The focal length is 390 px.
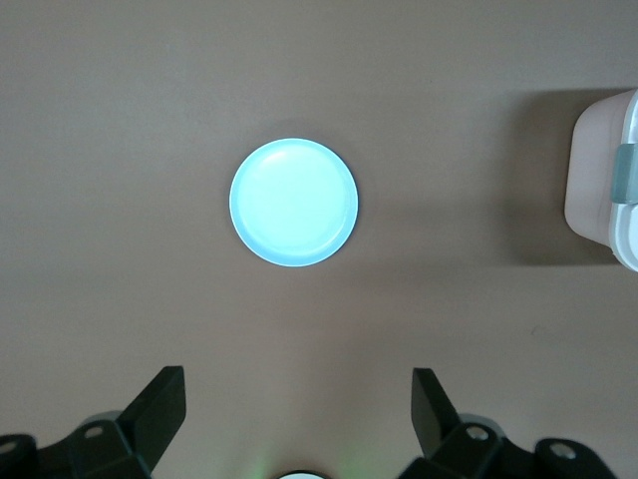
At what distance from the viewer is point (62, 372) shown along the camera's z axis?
634 mm

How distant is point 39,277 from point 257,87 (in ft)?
1.476

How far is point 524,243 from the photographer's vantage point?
0.589 m

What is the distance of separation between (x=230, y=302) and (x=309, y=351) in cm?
14.9

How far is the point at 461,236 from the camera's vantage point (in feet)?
1.923

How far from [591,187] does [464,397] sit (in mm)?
379

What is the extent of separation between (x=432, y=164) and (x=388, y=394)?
37.9cm

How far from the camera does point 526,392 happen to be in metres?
0.642

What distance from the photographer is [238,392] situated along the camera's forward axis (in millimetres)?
642

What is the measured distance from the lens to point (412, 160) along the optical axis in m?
0.563

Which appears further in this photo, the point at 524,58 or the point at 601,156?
the point at 524,58

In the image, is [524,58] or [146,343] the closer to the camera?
[524,58]

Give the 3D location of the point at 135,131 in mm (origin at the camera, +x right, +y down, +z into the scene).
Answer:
(-270, -163, 555)

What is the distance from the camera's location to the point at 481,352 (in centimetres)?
62.7

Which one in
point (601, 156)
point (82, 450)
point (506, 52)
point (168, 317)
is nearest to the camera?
point (82, 450)

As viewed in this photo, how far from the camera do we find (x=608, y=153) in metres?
0.459

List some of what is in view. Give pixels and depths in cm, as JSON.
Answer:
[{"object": "blue plate", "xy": [293, 202], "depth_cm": 57.3}]

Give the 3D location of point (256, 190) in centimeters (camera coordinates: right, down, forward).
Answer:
(-9.6, -7.9, 56.9)
